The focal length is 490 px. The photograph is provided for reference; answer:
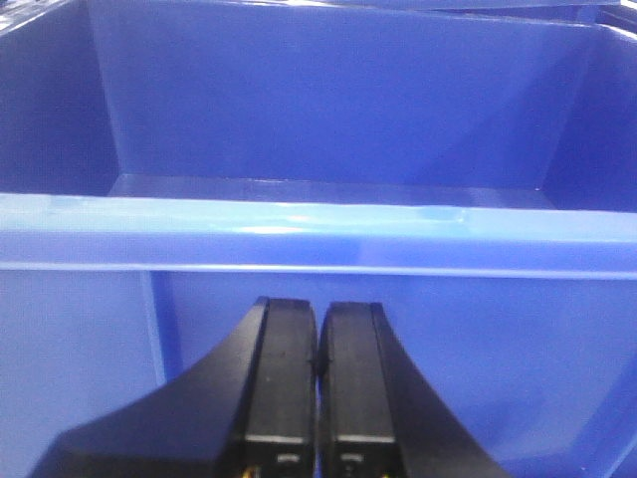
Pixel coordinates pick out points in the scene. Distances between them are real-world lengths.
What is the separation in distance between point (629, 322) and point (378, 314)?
0.10 meters

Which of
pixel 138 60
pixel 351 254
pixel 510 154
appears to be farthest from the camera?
pixel 510 154

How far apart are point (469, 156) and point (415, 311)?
388mm

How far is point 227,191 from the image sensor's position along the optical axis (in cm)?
48.9

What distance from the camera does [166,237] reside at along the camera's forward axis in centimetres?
11.8

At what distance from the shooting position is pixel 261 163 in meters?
0.49

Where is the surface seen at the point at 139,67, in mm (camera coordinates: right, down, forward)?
(-147, -132, 435)

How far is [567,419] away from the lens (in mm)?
210

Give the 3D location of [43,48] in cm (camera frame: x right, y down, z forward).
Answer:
(-18.0, -11.6, 33.9)

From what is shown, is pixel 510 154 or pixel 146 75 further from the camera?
pixel 510 154

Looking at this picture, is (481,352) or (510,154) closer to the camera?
(481,352)

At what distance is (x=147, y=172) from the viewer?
487 millimetres

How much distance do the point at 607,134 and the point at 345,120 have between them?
225 millimetres

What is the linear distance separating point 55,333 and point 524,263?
0.444ft

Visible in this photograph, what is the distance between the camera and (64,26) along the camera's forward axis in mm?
369

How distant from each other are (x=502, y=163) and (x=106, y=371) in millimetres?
442

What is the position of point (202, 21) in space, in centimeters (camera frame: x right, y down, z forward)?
(-8.9, -16.6, 41.9)

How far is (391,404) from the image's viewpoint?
0.269ft

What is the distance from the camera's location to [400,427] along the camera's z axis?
0.247ft

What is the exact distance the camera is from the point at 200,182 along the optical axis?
48.7cm

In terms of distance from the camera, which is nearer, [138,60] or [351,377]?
[351,377]

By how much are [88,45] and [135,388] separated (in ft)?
1.12

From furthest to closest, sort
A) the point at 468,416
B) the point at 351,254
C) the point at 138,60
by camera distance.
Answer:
the point at 138,60 > the point at 468,416 > the point at 351,254
